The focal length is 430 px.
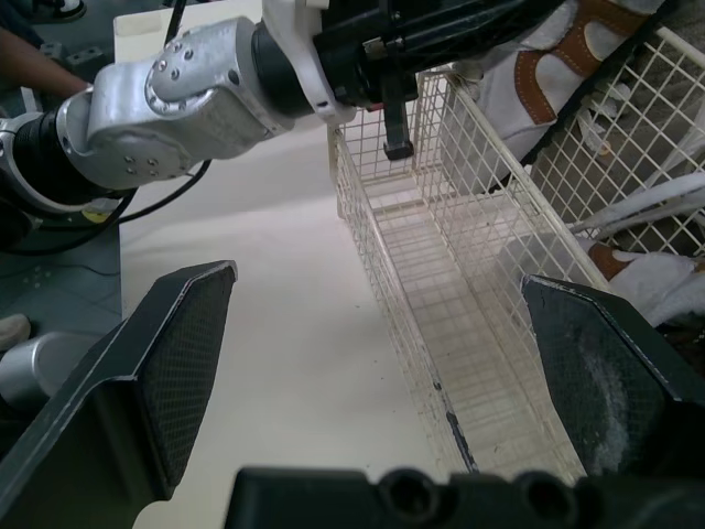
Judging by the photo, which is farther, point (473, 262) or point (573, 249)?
point (473, 262)

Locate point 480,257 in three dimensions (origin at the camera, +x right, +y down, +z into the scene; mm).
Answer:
(95, -5, 321)

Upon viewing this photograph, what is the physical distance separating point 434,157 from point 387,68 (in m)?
0.170

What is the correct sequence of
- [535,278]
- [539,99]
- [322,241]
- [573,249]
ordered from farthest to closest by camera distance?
[322,241] > [539,99] > [573,249] > [535,278]

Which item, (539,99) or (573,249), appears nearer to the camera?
(573,249)

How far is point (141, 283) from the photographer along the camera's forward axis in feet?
1.101

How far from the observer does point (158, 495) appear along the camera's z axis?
0.068m

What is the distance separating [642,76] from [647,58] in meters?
0.011

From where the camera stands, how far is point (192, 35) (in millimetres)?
195

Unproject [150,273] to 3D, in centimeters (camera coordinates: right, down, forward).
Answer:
(-15.9, 0.8, 34.0)

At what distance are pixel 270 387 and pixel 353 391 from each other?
0.053 meters

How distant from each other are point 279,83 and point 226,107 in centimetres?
2.6

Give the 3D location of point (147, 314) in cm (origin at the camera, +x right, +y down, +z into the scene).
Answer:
(-3.3, 0.8, 7.0)

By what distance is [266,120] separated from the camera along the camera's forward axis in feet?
0.681

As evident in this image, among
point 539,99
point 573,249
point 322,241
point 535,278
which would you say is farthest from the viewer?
point 322,241

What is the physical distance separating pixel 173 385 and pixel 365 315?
239 mm

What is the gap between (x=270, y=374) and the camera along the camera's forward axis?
0.284m

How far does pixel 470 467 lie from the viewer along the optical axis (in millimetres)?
147

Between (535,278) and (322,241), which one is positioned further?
(322,241)

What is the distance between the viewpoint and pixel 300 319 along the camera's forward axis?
1.006 ft

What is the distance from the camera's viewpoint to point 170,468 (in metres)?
0.067

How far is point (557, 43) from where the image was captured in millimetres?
222

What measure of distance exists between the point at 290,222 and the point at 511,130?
0.185 m
